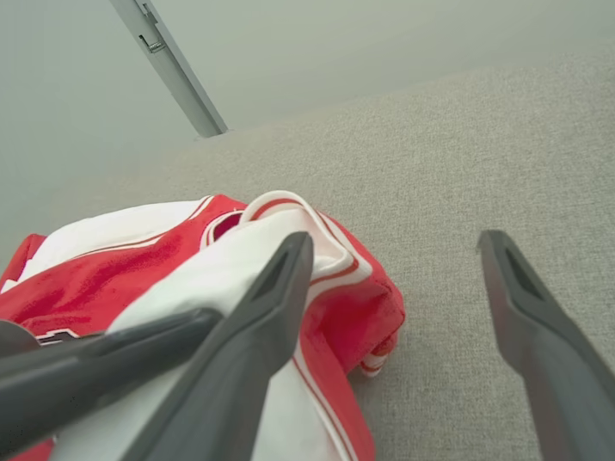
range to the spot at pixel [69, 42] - 80.5 centimeters.
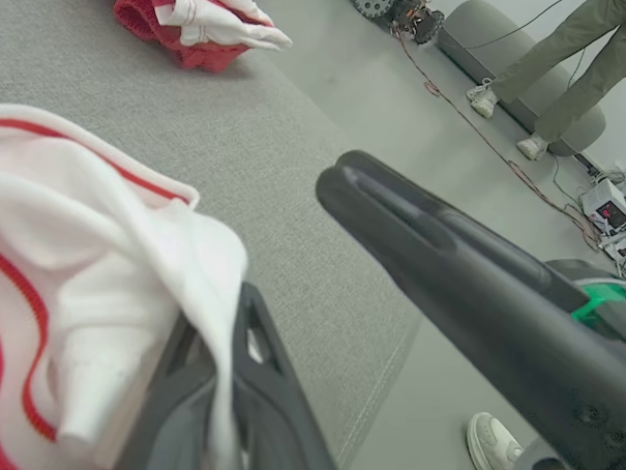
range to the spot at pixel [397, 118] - 215.8 centimeters.
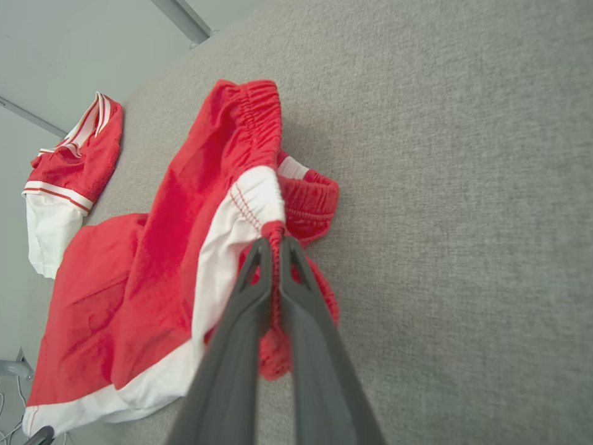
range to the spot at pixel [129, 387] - 15.6 centimeters.
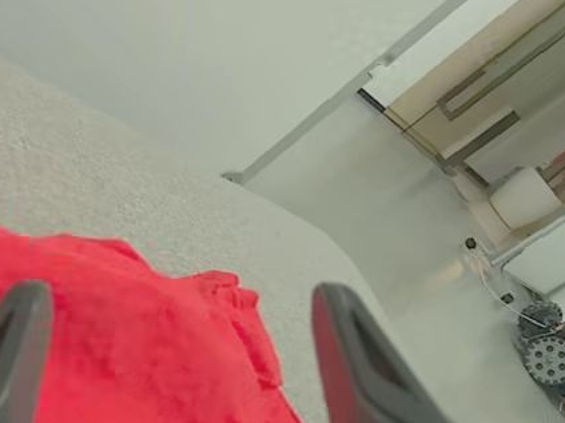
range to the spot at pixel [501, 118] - 428.2 centimeters.
